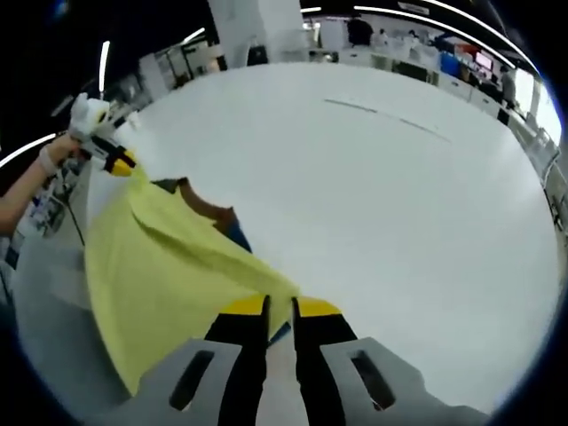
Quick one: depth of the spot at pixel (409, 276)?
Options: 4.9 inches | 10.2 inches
4.9 inches
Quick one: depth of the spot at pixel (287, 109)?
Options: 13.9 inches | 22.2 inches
13.9 inches
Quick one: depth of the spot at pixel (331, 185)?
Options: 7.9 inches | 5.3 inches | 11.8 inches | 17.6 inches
7.9 inches
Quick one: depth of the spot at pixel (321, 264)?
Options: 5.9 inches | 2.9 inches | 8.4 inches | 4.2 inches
5.9 inches
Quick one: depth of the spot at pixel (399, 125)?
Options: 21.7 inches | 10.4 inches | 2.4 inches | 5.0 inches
10.4 inches
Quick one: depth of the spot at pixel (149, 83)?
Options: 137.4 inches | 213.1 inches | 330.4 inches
137.4 inches
